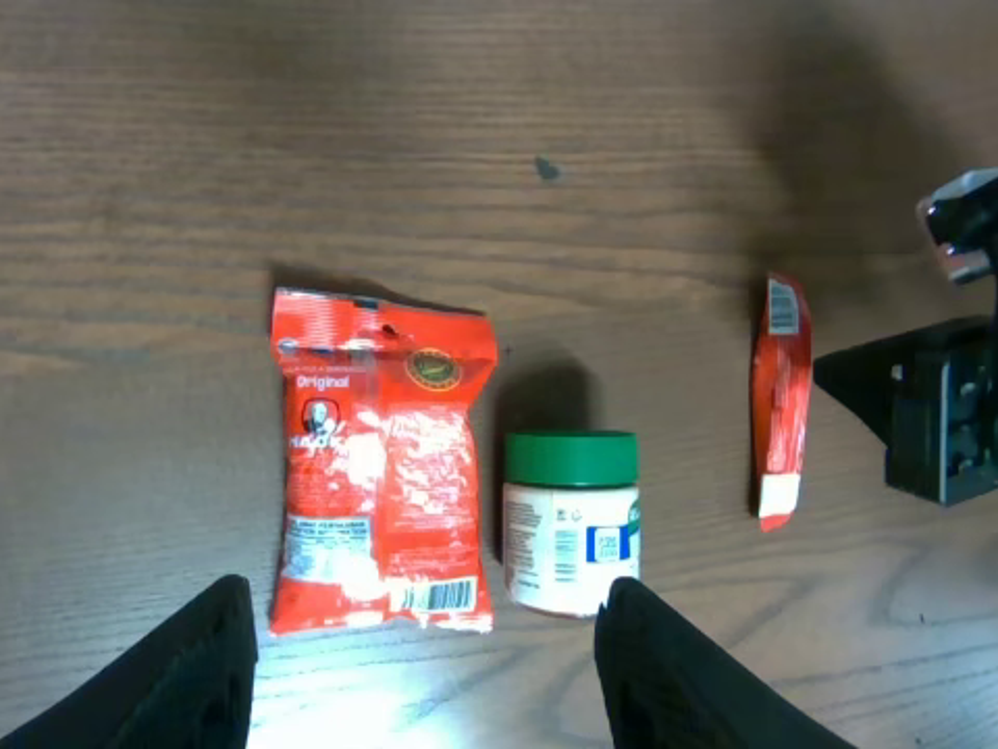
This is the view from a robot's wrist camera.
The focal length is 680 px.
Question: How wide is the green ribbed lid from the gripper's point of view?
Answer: About 1.0 inches.

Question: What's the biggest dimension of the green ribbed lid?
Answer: About 2.4 inches.

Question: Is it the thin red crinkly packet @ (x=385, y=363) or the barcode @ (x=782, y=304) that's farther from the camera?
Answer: The barcode.

